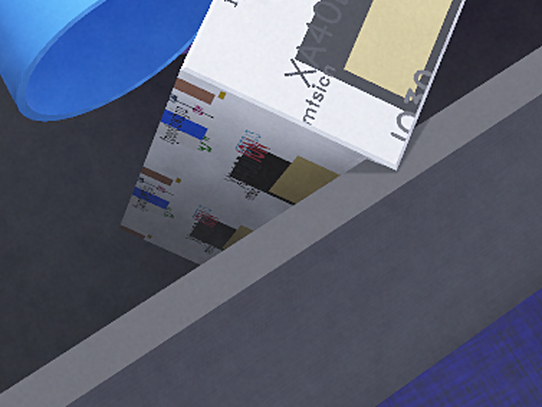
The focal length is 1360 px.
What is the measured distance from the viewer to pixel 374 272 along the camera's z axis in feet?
1.139

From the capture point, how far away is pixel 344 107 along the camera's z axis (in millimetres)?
302

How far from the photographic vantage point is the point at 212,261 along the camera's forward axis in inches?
11.51

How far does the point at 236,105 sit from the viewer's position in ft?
1.001

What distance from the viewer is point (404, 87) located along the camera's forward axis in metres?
0.306
